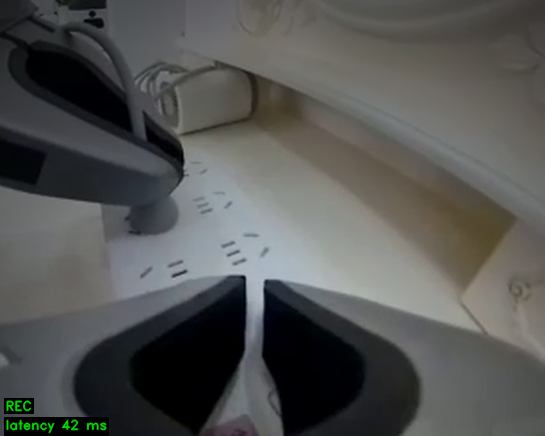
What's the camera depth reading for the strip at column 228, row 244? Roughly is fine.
About 172 millimeters.
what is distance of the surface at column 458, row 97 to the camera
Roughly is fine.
About 197 millimeters.
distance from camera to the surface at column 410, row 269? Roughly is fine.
About 186 millimeters.
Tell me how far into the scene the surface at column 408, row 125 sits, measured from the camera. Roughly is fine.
About 144 millimeters.
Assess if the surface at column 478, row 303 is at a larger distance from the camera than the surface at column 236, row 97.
No.
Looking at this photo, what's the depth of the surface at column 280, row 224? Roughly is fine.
About 204 millimeters.
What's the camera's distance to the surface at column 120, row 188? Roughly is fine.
About 102 millimeters.
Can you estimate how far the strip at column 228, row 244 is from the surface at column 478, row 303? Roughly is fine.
About 159 millimeters.
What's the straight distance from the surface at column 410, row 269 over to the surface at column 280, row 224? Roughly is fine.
About 99 millimeters.
